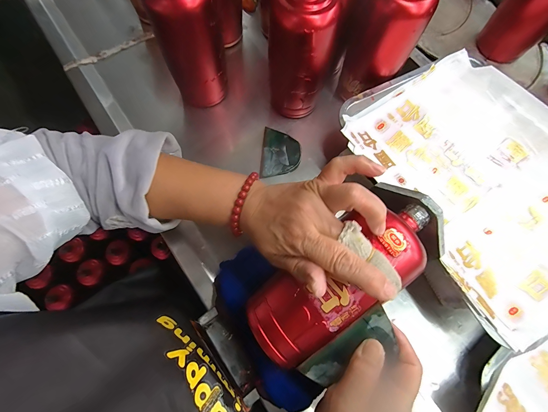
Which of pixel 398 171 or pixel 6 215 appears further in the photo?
pixel 398 171

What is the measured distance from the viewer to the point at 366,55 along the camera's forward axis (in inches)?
14.11

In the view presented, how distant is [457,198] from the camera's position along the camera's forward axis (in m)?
0.33

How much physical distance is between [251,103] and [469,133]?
17.51 inches

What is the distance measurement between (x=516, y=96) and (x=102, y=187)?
0.54m

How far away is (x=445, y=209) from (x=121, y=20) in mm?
711

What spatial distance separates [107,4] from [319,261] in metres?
0.67

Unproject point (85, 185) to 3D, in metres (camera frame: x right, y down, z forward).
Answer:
(-0.175, -0.019, 0.241)

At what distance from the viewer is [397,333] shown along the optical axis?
22.8 cm

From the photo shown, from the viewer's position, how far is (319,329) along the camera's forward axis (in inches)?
8.51

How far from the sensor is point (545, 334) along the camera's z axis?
0.877 ft

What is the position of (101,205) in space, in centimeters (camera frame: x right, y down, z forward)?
(-16.5, 0.0, 24.8)

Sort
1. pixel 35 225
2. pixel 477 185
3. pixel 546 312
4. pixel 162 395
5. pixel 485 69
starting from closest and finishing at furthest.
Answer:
pixel 162 395
pixel 35 225
pixel 546 312
pixel 477 185
pixel 485 69

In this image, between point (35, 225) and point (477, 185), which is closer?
point (35, 225)

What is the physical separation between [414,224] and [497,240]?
0.15 metres

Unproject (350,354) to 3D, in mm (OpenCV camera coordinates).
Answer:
(65, 127, 222)

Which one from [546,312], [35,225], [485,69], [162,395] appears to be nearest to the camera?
[162,395]

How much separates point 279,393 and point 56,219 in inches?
10.39

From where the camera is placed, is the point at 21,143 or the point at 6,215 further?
the point at 21,143

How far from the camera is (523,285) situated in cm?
29.2

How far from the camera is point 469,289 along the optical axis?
27.7cm

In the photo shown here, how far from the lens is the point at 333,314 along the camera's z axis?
213 millimetres

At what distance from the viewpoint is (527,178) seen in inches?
13.43
